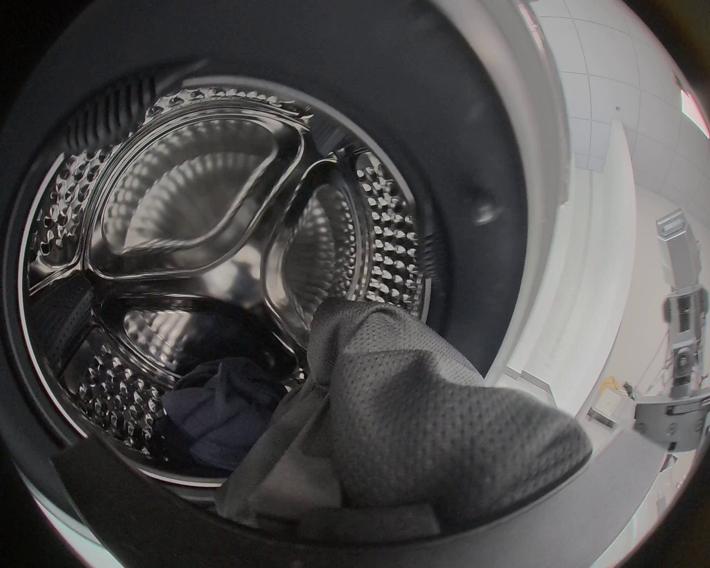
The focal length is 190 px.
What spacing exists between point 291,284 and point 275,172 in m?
0.176

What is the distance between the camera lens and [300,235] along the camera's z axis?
0.970 feet

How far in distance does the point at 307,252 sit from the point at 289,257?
0.121 ft

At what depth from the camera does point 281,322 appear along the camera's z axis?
0.313 m

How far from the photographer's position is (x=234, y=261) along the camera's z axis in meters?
0.242

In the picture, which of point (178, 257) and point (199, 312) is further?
point (199, 312)

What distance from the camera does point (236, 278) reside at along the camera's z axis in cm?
25.3

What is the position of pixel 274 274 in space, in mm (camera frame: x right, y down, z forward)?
(-123, -14, 282)

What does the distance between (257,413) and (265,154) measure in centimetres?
34.1

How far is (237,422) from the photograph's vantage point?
15.6 centimetres

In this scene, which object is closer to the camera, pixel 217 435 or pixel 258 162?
pixel 217 435

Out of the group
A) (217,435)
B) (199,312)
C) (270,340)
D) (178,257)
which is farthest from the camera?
(270,340)

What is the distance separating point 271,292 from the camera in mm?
286

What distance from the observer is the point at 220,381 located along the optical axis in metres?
0.166

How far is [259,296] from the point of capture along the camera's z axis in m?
0.280

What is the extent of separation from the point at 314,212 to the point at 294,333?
216 millimetres

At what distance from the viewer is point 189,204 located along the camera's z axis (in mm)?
190

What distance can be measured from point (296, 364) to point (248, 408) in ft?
0.642

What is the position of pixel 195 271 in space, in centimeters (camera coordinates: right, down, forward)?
(-21.9, -1.5, 21.7)

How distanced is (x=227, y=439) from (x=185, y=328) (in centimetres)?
18.1

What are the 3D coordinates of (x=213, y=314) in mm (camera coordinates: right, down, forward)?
(-216, 48, 251)

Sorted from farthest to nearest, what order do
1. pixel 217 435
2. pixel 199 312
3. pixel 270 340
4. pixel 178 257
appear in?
1. pixel 270 340
2. pixel 199 312
3. pixel 178 257
4. pixel 217 435

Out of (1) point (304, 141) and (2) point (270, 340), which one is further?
(2) point (270, 340)
